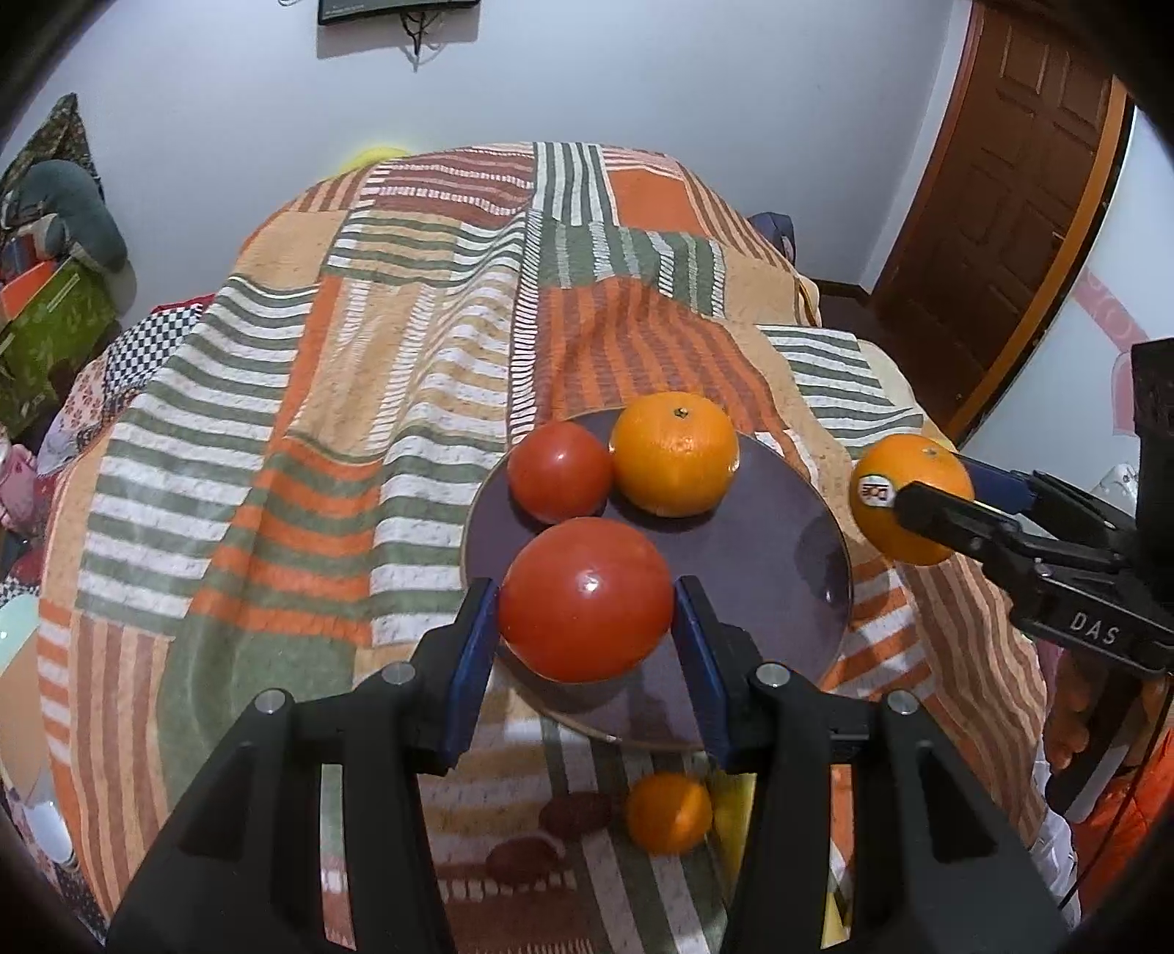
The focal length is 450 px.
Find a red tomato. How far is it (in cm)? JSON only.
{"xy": [587, 597], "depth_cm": 9.9}
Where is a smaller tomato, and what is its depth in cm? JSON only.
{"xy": [560, 481], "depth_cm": 19.6}
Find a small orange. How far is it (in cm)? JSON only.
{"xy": [668, 810], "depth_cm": 12.1}
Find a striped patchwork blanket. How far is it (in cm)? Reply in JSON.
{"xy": [293, 441], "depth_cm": 21.0}
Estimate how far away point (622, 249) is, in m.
0.402
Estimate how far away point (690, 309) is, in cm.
39.7
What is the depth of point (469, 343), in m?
0.277
